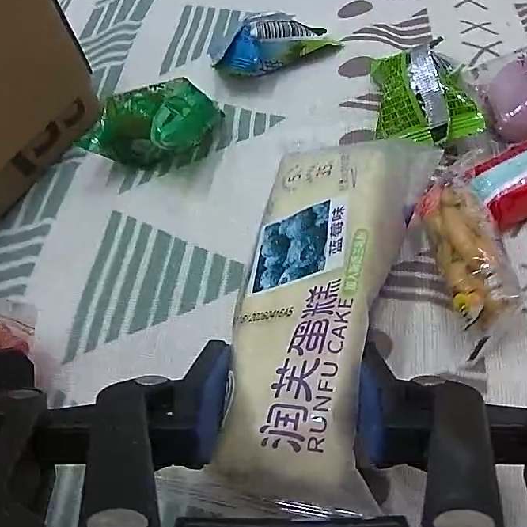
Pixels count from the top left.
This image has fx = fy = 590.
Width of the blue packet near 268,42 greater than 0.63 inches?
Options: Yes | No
Yes
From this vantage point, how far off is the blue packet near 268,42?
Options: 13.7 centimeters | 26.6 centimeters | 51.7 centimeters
26.6 centimeters
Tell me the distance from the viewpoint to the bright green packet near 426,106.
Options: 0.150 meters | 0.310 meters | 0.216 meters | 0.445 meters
0.216 meters
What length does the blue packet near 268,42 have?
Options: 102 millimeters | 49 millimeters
49 millimeters
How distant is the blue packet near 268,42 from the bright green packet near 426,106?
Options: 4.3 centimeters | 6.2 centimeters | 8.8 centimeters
8.8 centimeters
